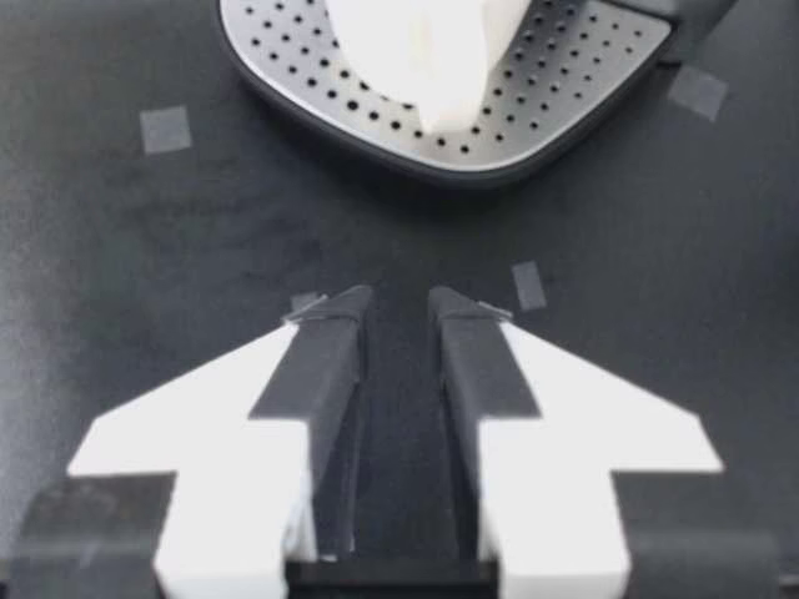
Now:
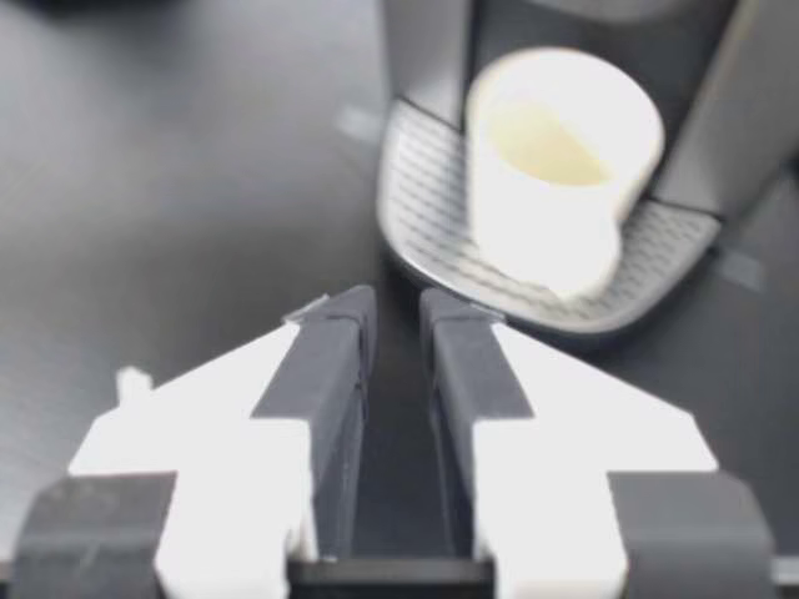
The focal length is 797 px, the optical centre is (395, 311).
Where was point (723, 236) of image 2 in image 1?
[678, 47]
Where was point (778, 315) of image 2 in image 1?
[733, 156]
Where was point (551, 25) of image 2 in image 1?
out of view
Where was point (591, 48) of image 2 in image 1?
out of view
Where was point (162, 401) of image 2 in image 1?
on the gripper
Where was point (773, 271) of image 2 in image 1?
[738, 96]
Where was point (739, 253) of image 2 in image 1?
[699, 70]
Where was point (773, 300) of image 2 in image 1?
[731, 135]
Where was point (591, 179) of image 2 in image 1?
out of view
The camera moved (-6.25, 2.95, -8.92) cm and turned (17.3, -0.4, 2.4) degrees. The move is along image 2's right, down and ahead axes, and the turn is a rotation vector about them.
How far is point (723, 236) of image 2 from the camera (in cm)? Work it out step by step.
In image 1: (678, 47)
Lens distortion: small
Corrected for the turn = (678, 47) rotated by (-17.3, 0.4, -2.4) degrees = (663, 285)
Shift in x = 663 − 723 = -60 px
Pixels from centre = 663 − 395 = 268 px
Depth = (focal length × move right − pixels from centre × move ahead) ÷ shift = (797 × (-6.25) − 268 × (-8.92)) ÷ (-60) = (-4981.25 − (-2390.56)) ÷ (-60) = -2590.69 ÷ (-60) = 43.2 cm
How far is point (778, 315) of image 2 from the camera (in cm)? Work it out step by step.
In image 1: (733, 156)
Lens distortion: small
Corrected for the turn = (733, 156) rotated by (-17.3, 0.4, -2.4) degrees = (733, 385)
Shift in y = 385 − 315 = 70 px
Pixels from centre = 385 − 311 = 74 px
Depth = (focal length × move down − pixels from centre × move ahead) ÷ shift = (797 × 2.95 − 74 × (-8.92)) ÷ 70 = (2351.15 − (-660.08)) ÷ 70 = 3011.23 ÷ 70 = 43.0 cm
